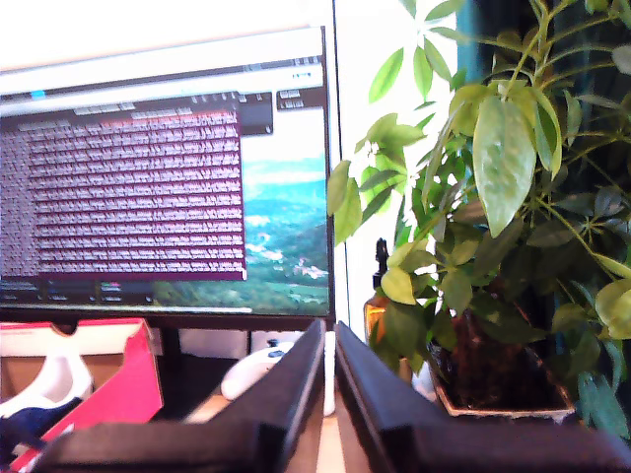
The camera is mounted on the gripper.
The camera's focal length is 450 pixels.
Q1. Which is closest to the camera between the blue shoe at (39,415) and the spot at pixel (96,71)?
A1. The blue shoe at (39,415).

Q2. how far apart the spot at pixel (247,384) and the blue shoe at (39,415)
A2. Roughly 24.1 centimetres.

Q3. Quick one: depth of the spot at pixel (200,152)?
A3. Roughly 51.1 centimetres.

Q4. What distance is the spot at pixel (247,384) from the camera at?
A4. Roughly 57.6 centimetres.

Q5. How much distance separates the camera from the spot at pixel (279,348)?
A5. Roughly 60.0 centimetres.

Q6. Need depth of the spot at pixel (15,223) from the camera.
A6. Roughly 58.5 centimetres.

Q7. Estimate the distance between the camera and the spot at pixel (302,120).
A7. Roughly 47.8 centimetres.

